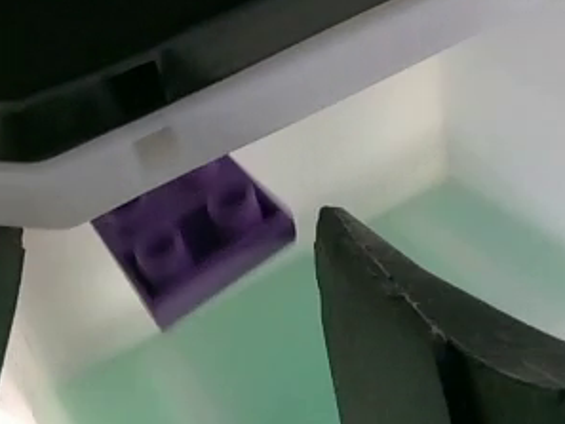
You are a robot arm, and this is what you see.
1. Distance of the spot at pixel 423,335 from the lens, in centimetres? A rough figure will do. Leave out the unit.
9
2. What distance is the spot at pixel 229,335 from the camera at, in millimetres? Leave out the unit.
223
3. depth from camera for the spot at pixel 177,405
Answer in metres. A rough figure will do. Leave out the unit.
0.21
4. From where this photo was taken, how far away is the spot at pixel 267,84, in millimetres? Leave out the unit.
111
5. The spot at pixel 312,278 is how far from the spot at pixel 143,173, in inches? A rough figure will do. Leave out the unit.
5
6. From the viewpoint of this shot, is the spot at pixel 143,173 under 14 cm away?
Yes
